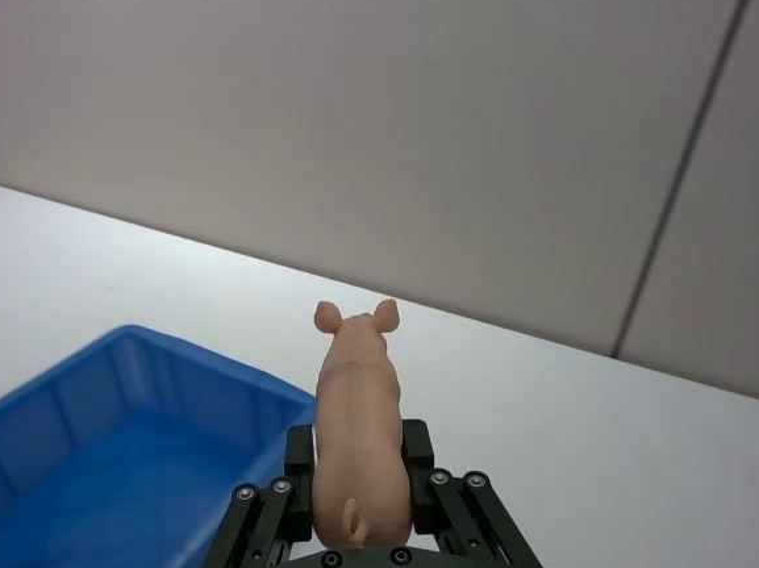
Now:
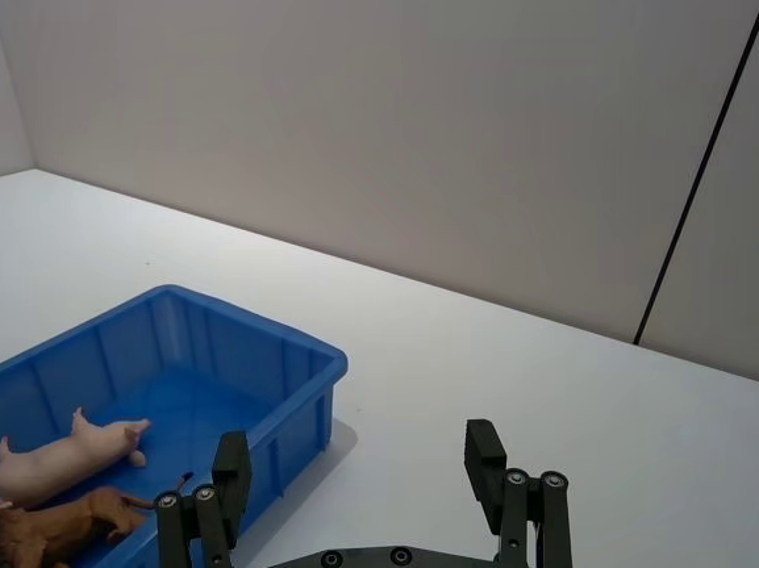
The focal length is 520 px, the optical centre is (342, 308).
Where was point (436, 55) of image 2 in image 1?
[402, 67]
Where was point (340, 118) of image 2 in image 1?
[305, 132]
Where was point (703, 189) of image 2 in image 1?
[678, 204]
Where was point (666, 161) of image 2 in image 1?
[641, 175]
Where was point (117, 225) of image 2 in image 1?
[77, 246]
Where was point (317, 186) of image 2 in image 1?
[285, 201]
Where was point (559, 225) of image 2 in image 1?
[535, 240]
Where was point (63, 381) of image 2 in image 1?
[18, 443]
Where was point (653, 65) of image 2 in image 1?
[625, 78]
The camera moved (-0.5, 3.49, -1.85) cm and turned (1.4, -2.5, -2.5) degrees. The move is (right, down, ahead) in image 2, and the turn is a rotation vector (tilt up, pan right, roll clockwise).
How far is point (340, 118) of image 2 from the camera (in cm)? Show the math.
In image 1: (305, 132)
Lens distortion: small
Without the rotation = (305, 132) rotated by (-1.4, 2.5, 2.5) degrees = (335, 145)
Disparity in y = 145 − 118 = 27 px
Pixels from centre = 145 − 308 = -163 px
Depth = (focal length × move down − pixels from centre × move ahead) ÷ disparity = (520 × 3.49 − (-163) × (-1.85)) ÷ 27 = (1814.8 − 301.55) ÷ 27 = 1513.25 ÷ 27 = 56.0 cm
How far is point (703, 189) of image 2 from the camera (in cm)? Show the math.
In image 1: (678, 204)
Lens distortion: small
Without the rotation = (678, 204) rotated by (-1.4, 2.5, 2.5) degrees = (714, 230)
Disparity in y = 230 − 189 = 41 px
Pixels from centre = 230 − 308 = -78 px
Depth = (focal length × move down − pixels from centre × move ahead) ÷ disparity = (520 × 3.49 − (-78) × (-1.85)) ÷ 41 = (1814.8 − 144.3) ÷ 41 = 1670.5 ÷ 41 = 40.7 cm
